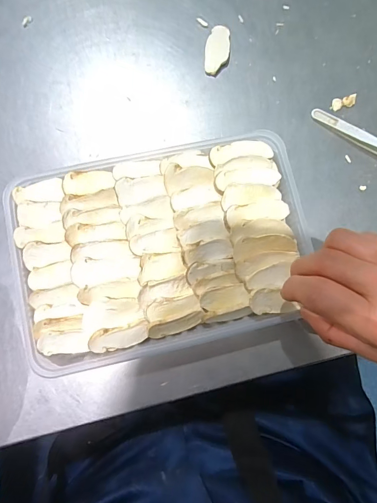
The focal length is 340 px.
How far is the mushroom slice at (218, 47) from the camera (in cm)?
32.8
